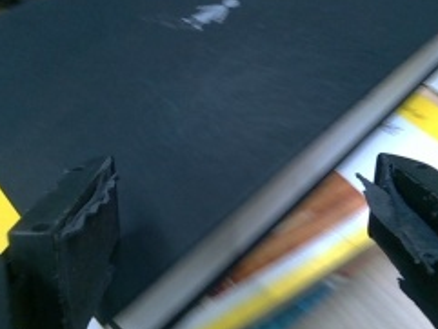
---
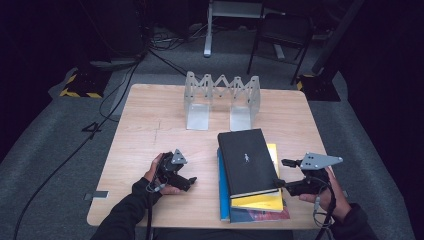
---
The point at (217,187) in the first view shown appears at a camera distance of 124mm.
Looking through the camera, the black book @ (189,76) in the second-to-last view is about 152mm away.
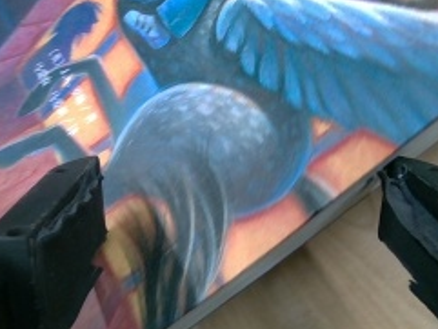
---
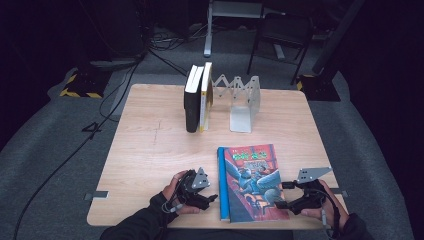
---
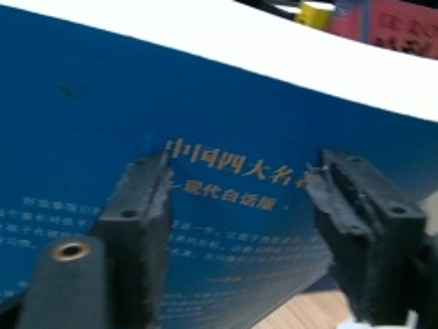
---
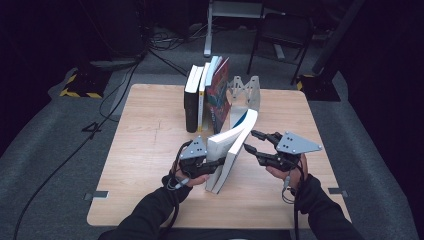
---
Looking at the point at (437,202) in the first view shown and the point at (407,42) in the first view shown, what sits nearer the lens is the point at (437,202) in the first view shown.
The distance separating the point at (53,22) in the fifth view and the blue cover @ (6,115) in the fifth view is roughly 30mm.
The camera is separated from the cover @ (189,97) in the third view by 115mm.
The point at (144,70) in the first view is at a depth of 155mm.
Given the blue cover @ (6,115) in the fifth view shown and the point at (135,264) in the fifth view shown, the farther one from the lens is the blue cover @ (6,115) in the fifth view shown.
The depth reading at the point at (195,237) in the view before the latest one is 141mm.
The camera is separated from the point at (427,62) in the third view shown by 96mm.
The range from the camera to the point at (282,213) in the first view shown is 150mm.
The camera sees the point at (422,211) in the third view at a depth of 80mm.
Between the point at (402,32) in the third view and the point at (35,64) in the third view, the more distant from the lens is the point at (35,64) in the third view.
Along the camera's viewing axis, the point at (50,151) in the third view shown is 117mm out.
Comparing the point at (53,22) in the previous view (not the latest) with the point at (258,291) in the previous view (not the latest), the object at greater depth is the point at (258,291) in the previous view (not the latest).
